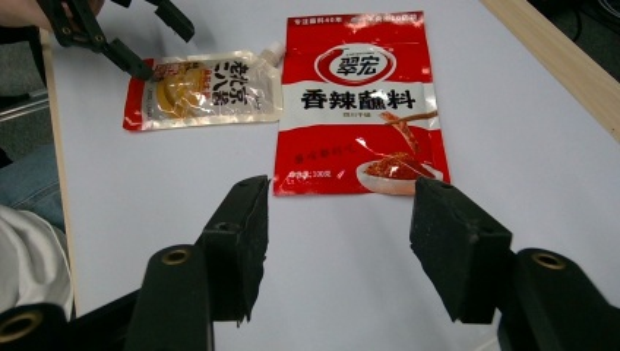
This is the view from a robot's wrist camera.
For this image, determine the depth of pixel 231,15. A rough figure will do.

about 39 centimeters

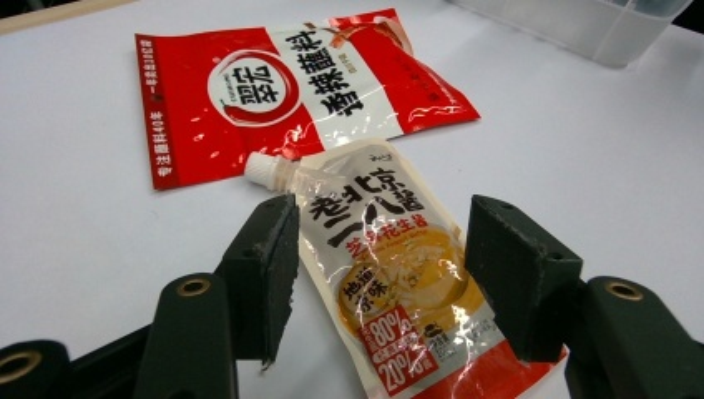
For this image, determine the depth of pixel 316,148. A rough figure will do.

about 23 centimeters

